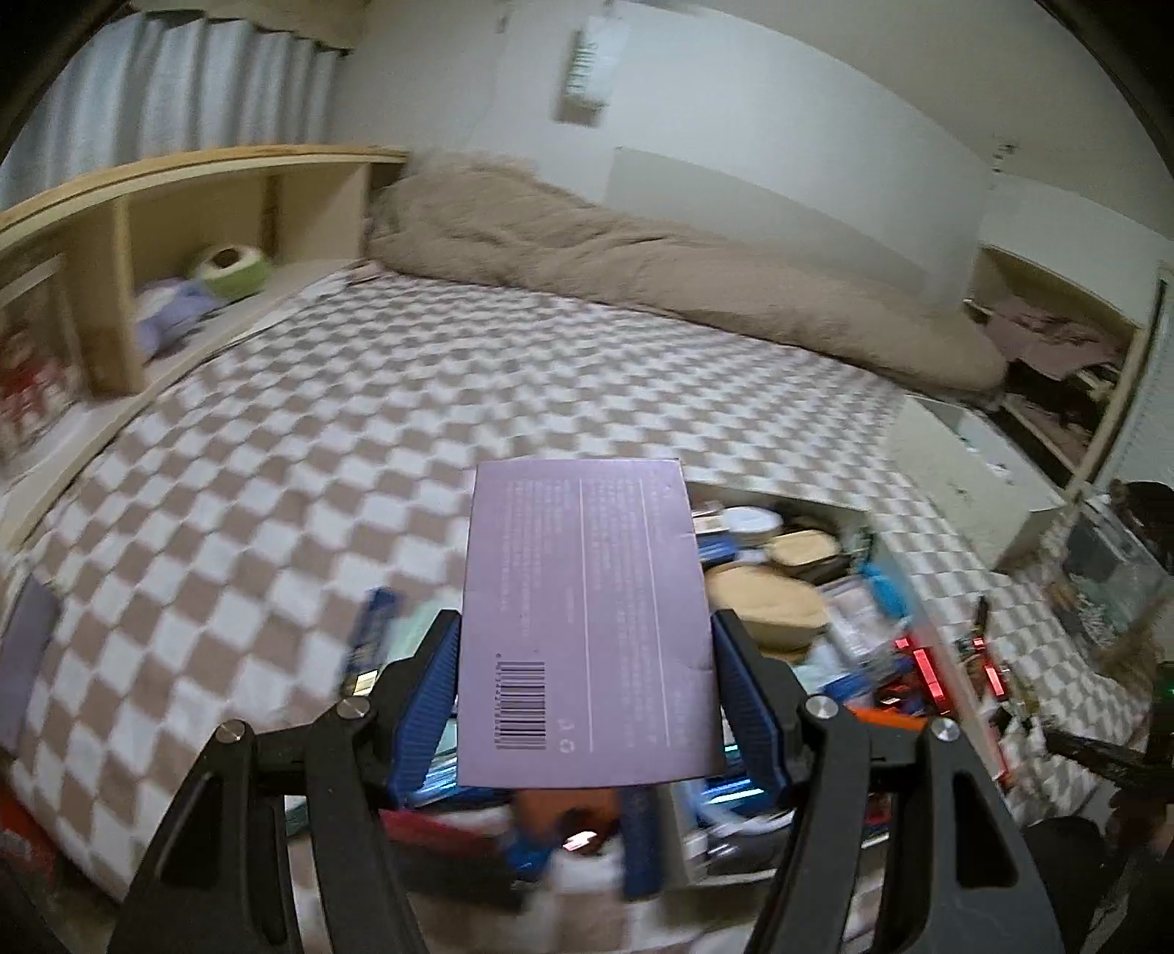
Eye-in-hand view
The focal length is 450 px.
Let me know whether the purple box at (588, 684) exceeds 5 cm in width.
(A) No
(B) Yes
B
Estimate the camera's range to the beige blanket at (483, 223).
(A) 40.0 cm
(B) 178.1 cm
(C) 84.4 cm
C
What's the z-distance of the purple box at (588, 684) from the camera?
(A) 4.7 cm
(B) 10.1 cm
B
